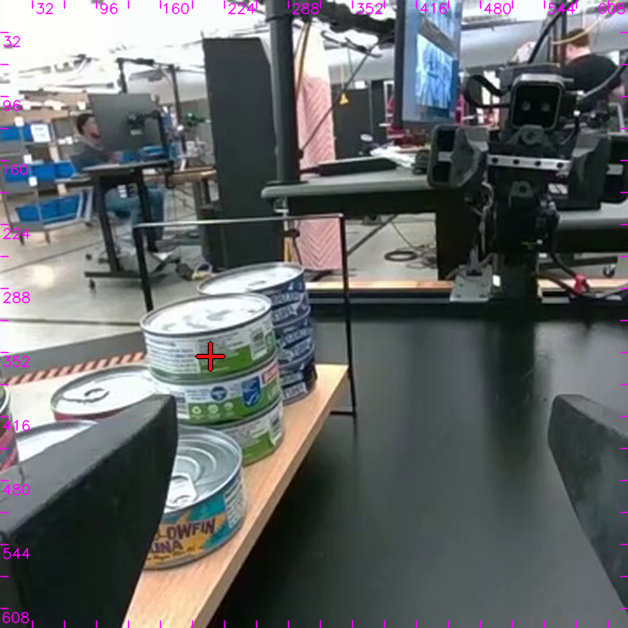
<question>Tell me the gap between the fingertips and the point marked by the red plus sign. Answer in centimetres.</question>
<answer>about 24.2 centimetres</answer>
